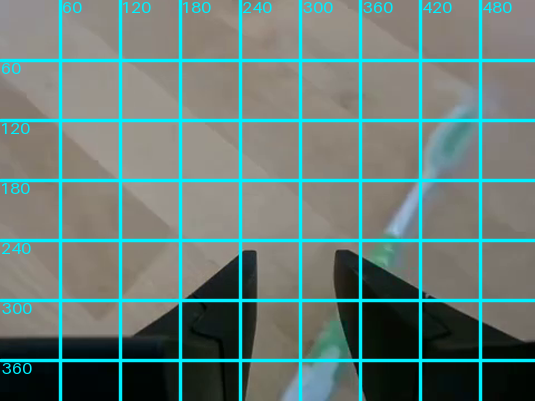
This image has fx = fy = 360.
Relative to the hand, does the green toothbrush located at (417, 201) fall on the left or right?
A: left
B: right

B

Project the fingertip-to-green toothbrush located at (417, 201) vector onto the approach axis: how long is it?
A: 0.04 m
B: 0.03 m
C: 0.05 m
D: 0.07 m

C

